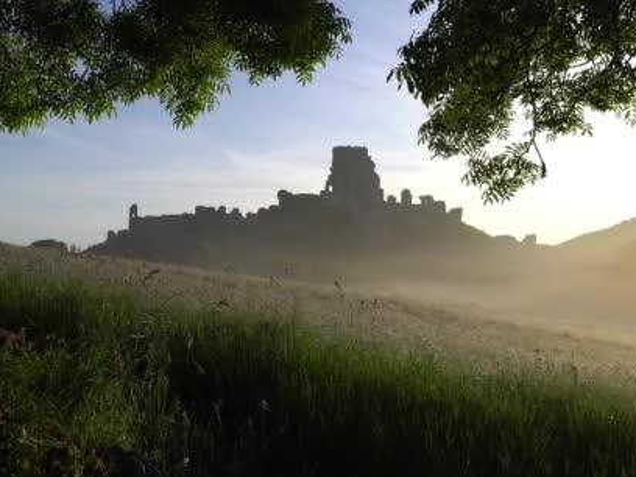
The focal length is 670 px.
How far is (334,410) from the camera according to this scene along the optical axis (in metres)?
5.89

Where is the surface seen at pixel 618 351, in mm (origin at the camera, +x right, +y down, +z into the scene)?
(9142, 3460, 21057)

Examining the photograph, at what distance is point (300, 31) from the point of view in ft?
32.3

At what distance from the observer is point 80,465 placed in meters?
3.54

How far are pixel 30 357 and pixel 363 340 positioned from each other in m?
4.83

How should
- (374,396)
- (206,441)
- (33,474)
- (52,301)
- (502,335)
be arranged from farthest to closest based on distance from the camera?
1. (502,335)
2. (52,301)
3. (374,396)
4. (206,441)
5. (33,474)

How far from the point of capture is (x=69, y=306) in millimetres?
8018

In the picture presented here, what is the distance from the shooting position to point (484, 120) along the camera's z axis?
383 inches

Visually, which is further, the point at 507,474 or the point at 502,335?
the point at 502,335

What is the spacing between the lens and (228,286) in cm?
1736

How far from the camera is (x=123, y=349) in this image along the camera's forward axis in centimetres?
634

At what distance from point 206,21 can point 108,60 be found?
6.63 feet

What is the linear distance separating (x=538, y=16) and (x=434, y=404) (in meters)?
4.02

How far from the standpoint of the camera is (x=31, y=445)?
11.7 feet

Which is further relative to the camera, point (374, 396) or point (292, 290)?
point (292, 290)

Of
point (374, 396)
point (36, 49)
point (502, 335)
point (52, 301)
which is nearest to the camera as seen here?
point (374, 396)

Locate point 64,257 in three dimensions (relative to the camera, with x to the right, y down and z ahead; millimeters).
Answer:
(-6742, 520, 17315)

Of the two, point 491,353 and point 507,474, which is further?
point 491,353

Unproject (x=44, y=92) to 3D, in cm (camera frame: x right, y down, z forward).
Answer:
(-483, -257, 1147)

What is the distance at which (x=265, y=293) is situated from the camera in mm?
16894

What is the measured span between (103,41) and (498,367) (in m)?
8.10

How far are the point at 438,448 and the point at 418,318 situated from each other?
563 inches

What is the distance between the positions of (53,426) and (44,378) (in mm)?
1272
